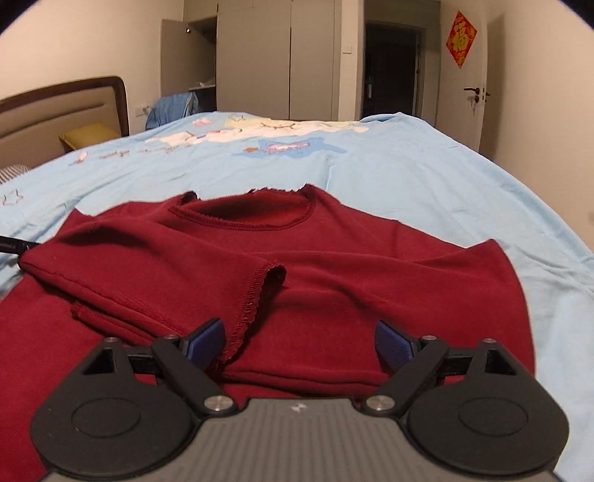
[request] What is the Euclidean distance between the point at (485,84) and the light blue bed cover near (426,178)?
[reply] 1822 mm.
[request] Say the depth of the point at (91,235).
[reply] 220 mm.
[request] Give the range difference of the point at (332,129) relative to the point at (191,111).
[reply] -1360 mm.
